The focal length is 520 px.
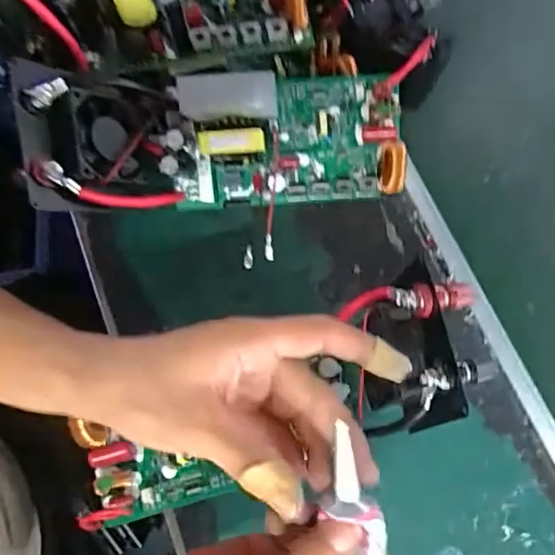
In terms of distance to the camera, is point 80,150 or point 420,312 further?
point 80,150

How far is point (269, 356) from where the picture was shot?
0.245m

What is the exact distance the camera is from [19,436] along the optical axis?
1.562 ft

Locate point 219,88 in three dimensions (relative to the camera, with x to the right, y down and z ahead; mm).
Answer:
(-41, -135, 404)

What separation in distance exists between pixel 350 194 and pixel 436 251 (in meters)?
0.087

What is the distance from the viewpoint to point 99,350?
25.9 centimetres

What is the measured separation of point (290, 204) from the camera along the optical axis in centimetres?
45.8

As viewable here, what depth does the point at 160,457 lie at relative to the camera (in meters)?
0.367

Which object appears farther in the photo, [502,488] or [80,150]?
[80,150]

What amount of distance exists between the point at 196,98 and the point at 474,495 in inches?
13.87

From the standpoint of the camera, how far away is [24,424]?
47.9cm

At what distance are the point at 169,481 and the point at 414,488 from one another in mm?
175

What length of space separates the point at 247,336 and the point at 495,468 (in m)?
0.230

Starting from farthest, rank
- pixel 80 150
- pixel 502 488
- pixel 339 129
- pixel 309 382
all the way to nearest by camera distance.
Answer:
pixel 339 129 > pixel 80 150 > pixel 502 488 > pixel 309 382

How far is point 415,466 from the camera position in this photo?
0.365 metres

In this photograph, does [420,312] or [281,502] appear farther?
[420,312]

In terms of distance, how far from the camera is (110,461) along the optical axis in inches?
14.13

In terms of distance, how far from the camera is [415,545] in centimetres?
33.9

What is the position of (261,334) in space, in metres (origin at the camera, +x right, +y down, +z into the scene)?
(-0.007, 0.028, 0.247)

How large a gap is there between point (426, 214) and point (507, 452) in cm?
20.8

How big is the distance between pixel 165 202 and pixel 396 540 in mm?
312

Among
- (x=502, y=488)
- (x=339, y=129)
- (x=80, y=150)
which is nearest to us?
(x=502, y=488)

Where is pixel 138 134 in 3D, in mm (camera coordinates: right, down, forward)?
(-105, -107, 423)
